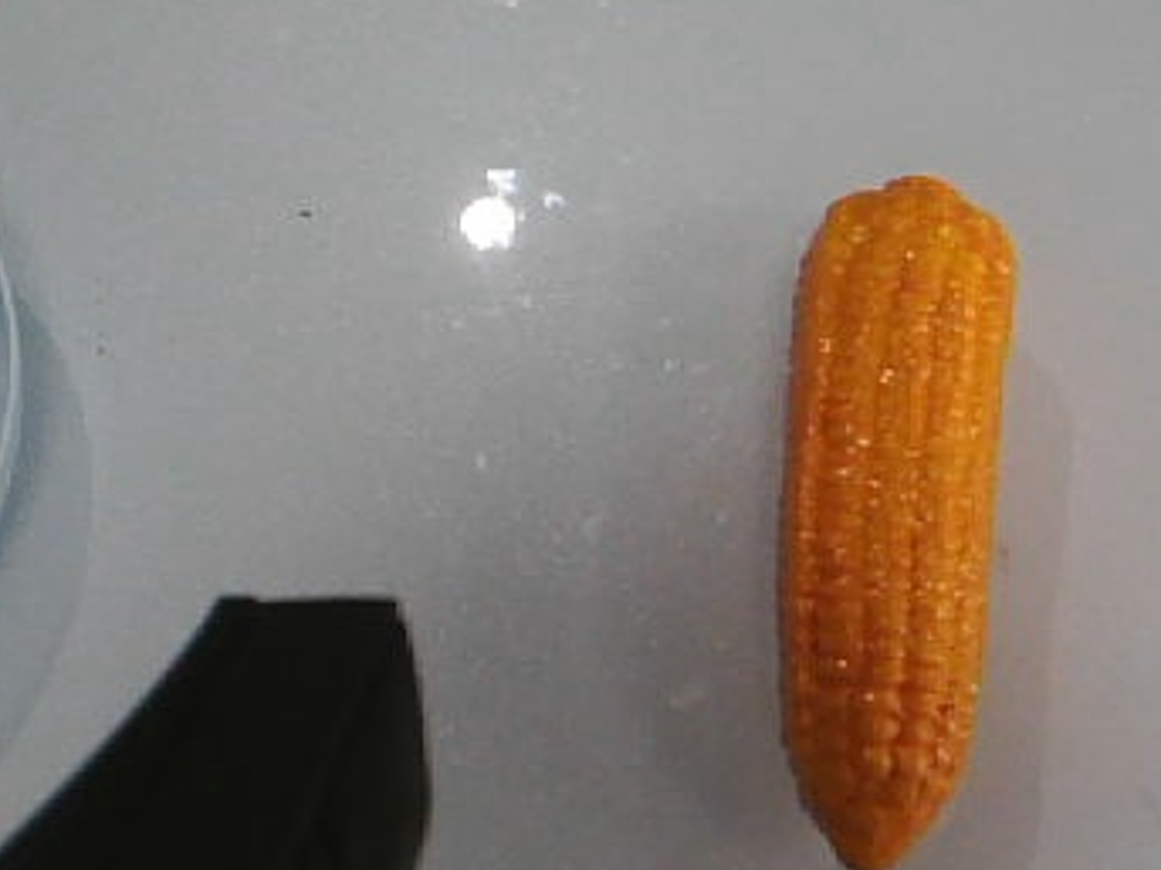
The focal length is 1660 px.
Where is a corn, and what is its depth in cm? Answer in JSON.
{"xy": [905, 289], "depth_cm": 33.5}
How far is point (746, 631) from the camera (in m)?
0.35
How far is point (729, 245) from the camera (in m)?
0.39
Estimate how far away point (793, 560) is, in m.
0.32
